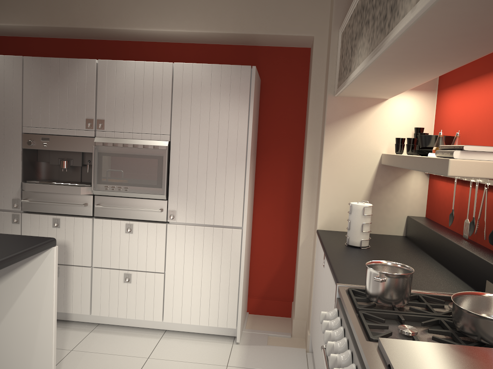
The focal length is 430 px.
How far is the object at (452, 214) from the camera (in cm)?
258.6
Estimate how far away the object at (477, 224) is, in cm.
229.8
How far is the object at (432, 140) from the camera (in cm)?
275.6
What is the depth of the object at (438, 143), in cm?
250.5
